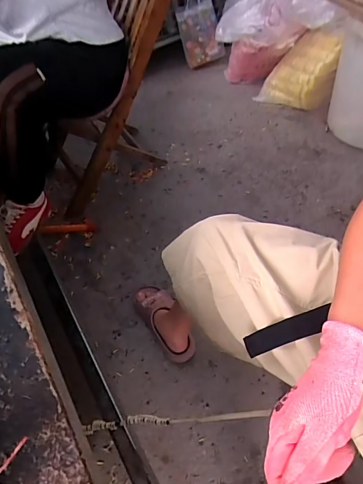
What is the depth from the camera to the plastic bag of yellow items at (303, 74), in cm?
138.1
